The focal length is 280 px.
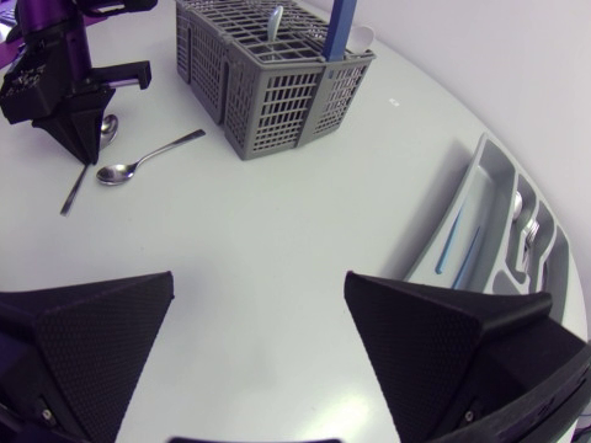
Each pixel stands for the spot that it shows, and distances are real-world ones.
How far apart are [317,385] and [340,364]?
0.087 ft

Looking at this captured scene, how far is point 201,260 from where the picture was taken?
224 millimetres

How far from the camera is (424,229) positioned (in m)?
0.308

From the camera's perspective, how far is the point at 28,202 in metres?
0.192

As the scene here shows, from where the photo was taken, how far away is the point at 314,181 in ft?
0.978

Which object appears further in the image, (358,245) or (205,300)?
(358,245)

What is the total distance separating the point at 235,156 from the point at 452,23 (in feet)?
1.998

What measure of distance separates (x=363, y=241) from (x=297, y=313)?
0.330ft

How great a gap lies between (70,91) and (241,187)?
0.187 meters

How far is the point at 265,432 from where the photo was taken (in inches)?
6.65

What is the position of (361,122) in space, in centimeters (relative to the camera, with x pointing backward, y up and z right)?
(-37.7, 14.0, 9.7)

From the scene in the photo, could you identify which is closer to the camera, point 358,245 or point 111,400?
point 111,400

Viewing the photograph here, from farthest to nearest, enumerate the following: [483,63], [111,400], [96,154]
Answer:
[483,63], [96,154], [111,400]

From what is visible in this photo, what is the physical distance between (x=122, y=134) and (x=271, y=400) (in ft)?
1.010

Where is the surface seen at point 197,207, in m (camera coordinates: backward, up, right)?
(-0.247, 0.013, -0.090)

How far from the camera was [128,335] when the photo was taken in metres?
0.065

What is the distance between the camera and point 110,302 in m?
0.057

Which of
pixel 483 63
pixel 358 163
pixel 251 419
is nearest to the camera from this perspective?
pixel 251 419

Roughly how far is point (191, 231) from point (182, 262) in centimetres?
3.0

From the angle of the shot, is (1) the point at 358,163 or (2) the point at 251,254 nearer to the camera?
(2) the point at 251,254

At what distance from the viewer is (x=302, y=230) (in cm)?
26.4

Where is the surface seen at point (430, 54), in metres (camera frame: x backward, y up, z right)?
(-0.549, 0.403, 0.350)

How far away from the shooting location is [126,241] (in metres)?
0.211
